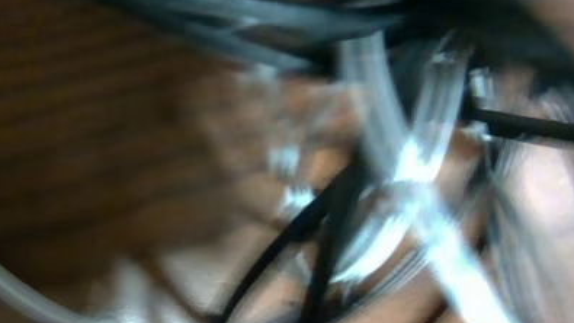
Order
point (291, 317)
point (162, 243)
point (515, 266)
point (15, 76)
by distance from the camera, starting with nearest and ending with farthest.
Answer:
point (15, 76) → point (162, 243) → point (291, 317) → point (515, 266)

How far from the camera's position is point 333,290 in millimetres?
132

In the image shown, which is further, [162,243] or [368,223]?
[368,223]

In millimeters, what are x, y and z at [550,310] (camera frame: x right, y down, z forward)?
(110, 63, 206)

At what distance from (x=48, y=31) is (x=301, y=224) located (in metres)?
0.075

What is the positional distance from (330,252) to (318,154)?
0.026 m

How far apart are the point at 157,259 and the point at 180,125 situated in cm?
3.1

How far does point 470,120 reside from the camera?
0.145 metres

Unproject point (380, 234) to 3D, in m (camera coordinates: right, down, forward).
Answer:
(0.026, 0.021, 0.135)

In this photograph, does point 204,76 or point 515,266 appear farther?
point 515,266

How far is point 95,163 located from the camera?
3.68 inches

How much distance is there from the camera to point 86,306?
0.096m

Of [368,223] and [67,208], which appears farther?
[368,223]

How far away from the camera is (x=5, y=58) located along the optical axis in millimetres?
82

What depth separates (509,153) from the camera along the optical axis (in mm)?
164

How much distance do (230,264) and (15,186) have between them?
5.3cm

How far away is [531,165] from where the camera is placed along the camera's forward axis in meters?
0.174

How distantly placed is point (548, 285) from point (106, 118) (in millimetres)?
188

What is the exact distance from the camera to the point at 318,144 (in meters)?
0.126

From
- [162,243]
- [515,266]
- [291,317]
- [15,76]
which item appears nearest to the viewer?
[15,76]

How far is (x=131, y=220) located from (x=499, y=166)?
120 millimetres

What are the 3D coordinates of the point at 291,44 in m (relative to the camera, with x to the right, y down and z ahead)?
(0.001, -0.027, 0.113)

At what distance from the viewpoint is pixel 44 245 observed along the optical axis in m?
0.089
